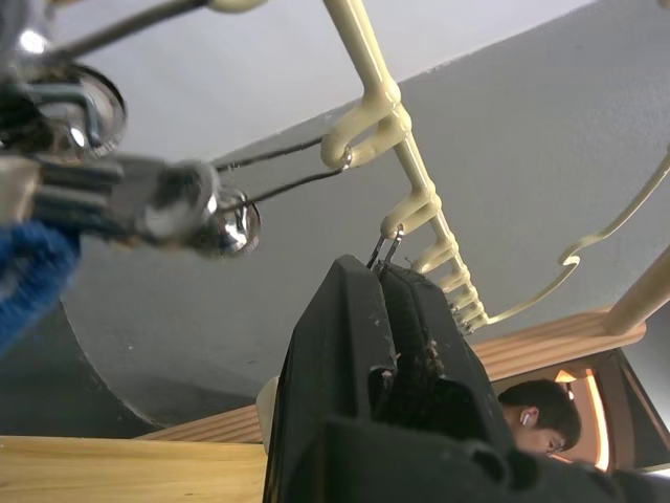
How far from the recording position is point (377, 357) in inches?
2.53

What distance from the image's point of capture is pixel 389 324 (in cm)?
7.6

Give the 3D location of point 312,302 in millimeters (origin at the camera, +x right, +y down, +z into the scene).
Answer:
(-5, 10, 83)

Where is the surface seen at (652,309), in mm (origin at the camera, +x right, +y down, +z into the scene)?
(294, 53, 377)

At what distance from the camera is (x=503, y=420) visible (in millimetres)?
62

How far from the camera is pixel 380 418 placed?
66 millimetres

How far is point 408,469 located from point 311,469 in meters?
0.01

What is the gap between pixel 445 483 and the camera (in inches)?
1.78

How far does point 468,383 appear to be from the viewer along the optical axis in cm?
6.3

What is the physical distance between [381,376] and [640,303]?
1.365 ft

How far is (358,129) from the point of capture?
115 millimetres

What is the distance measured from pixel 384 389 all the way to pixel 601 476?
0.098ft

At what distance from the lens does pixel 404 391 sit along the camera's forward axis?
2.63 inches

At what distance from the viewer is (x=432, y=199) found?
6.02 inches

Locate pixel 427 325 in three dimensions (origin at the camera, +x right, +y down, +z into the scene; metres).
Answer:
(0.016, 0.013, 0.071)
